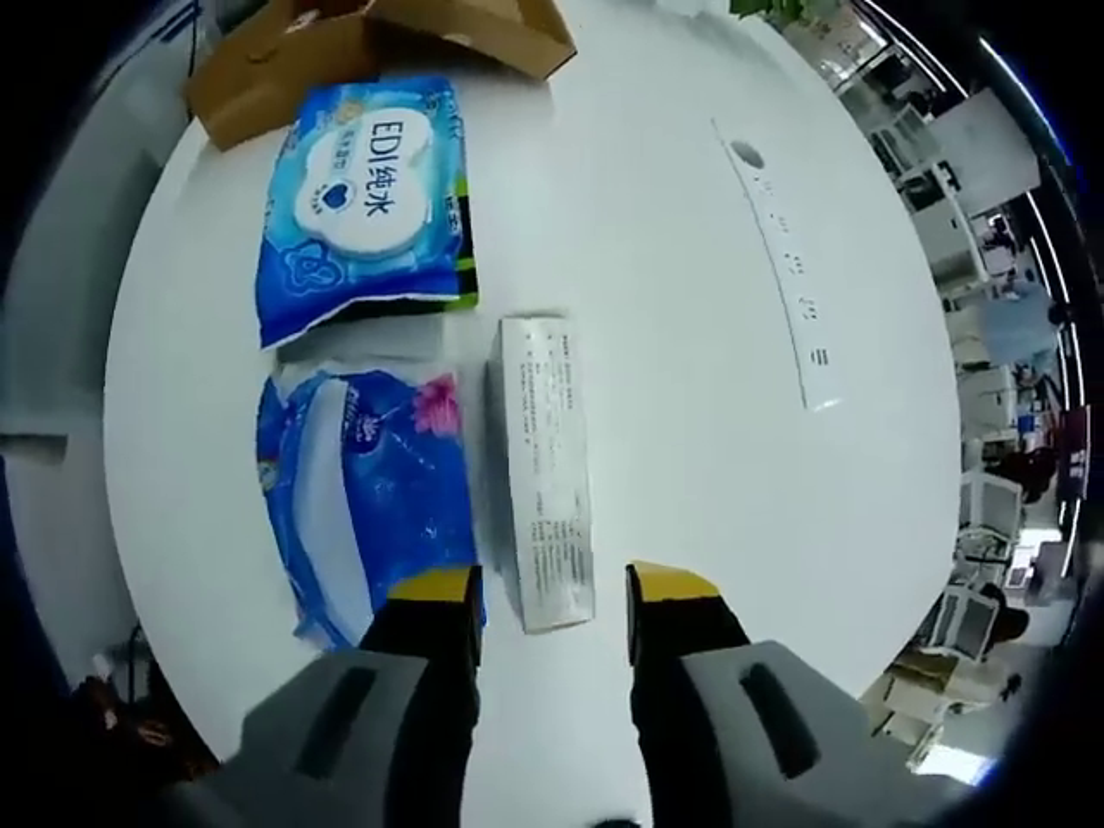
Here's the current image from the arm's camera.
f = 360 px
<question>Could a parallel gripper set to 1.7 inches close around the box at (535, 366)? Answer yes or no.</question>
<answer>yes</answer>
